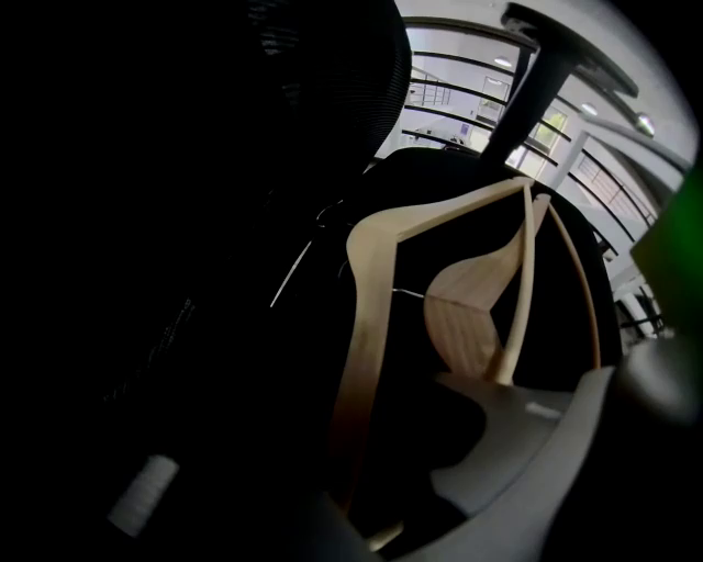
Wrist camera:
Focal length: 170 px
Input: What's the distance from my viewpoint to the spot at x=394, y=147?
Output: 32.4 inches
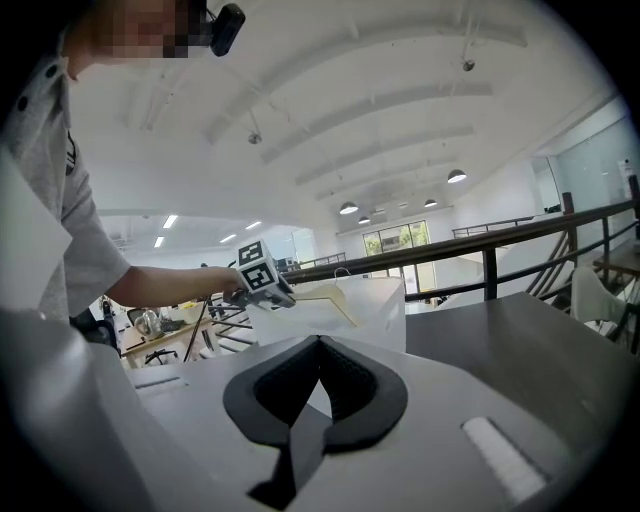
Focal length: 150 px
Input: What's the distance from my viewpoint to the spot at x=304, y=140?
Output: 113.6 inches
